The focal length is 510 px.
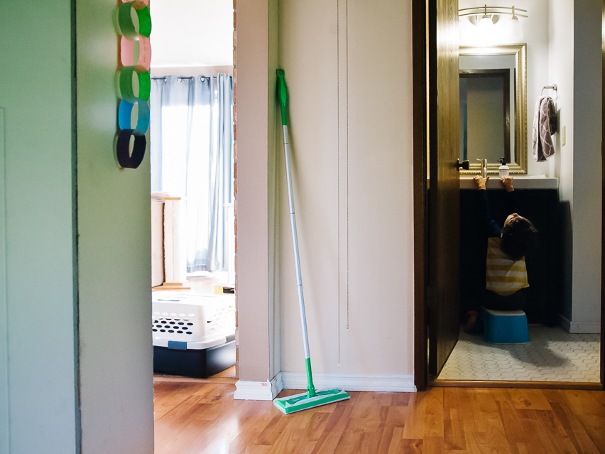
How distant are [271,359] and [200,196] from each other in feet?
12.5

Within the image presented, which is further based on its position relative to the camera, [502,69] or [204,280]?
[204,280]

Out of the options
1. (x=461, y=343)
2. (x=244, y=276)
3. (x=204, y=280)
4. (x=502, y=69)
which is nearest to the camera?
(x=244, y=276)

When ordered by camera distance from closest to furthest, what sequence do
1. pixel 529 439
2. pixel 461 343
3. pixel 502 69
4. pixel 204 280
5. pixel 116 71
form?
pixel 116 71
pixel 529 439
pixel 461 343
pixel 502 69
pixel 204 280

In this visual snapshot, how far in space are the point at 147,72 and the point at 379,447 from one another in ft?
4.09

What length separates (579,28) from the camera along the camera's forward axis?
2915mm

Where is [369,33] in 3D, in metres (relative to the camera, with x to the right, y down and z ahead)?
(0.28, -0.80, 2.09)

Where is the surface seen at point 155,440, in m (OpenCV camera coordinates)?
(-0.47, 0.68, 1.61)

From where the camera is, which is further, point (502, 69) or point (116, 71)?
point (502, 69)

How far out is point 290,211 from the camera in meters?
2.04

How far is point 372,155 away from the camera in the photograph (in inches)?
82.3

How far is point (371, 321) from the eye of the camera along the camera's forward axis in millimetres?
2104

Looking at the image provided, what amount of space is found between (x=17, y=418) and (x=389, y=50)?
1.85m

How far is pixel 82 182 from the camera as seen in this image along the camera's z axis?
2.76 feet

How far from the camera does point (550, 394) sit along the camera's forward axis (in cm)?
201

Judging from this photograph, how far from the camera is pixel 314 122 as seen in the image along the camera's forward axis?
2129 mm

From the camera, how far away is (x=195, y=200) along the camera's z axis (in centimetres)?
560

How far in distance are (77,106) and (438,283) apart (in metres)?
1.71

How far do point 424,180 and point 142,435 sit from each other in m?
1.44

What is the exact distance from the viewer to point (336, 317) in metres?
2.12

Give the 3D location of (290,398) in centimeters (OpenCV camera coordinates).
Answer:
(-5, 65, 192)

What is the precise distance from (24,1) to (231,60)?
486cm

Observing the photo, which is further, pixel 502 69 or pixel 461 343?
pixel 502 69
